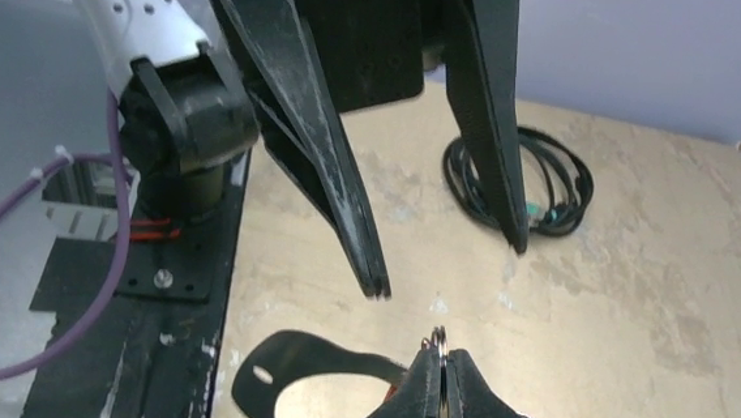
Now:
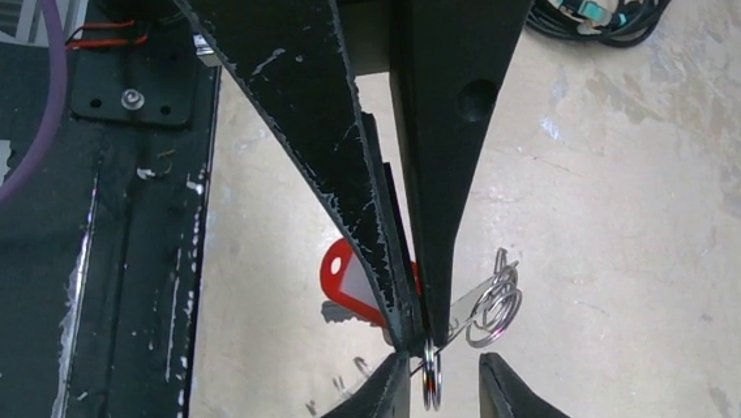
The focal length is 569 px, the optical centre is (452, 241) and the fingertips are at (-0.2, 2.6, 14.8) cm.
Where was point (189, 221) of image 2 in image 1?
[202, 379]
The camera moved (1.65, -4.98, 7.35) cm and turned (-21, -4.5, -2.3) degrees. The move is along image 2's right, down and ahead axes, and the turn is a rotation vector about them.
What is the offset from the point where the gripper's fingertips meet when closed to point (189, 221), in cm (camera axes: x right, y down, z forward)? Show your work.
Same point in image 1: (202, 379)
Lens distortion: small
Without the rotation = (202, 379) rotated by (21, 4.5, 2.3) degrees = (257, 158)
Disparity in x = 257 − 189 = 68 px
Pixels from centre = 257 − 452 = -195 px
Depth = (focal length × move right − pixels from centre × move ahead) ÷ disparity = (569 × 1.65 − (-195) × 7.35) ÷ 68 = (938.85 − (-1433.25)) ÷ 68 = 2372.1 ÷ 68 = 34.9 cm
Right of the camera ≈ -16.3 cm
Down from the camera ≈ -1.2 cm
Offset = (right, down, depth) − fingertips = (-16.3, -1.2, 34.9) − (-0.2, 2.6, 14.8) = (-16.1, -3.8, 20.1) cm
Between the fingers? no
